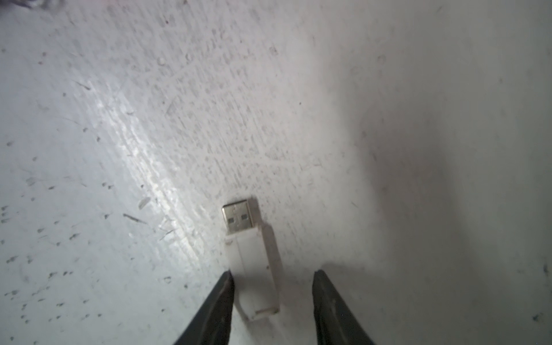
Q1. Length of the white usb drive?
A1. 5.5 cm

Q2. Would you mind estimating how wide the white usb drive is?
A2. 1.8 cm

